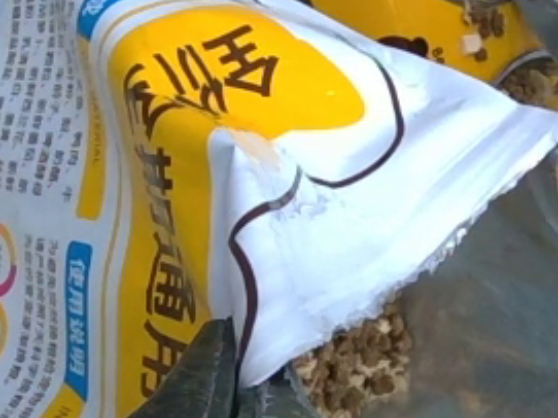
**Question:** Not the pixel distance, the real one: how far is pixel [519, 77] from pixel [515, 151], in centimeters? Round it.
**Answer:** About 37 cm apart.

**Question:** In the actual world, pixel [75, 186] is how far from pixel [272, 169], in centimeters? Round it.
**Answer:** Roughly 6 cm in a straight line.

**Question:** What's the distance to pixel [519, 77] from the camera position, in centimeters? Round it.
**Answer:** It's roughly 53 cm from the lens.

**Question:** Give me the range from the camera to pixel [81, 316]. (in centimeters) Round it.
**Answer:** I'd say 19 cm.

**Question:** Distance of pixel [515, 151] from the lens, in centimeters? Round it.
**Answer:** Somewhere near 18 cm.

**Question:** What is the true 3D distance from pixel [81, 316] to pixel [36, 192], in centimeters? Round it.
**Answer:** Looks like 4 cm.

